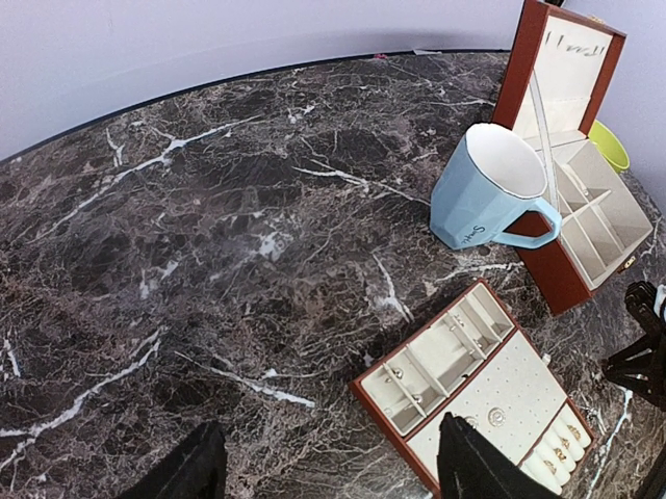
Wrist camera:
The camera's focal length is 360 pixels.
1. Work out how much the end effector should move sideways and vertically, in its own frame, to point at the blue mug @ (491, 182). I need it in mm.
right: 122 millimeters / up: 34 millimeters
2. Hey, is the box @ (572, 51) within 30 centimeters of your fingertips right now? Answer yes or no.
no
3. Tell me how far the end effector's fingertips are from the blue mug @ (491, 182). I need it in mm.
approx. 222 millimeters
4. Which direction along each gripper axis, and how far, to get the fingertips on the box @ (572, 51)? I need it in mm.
right: 279 millimeters / up: 175 millimeters / forward: 299 millimeters
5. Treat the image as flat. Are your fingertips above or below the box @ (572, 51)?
below
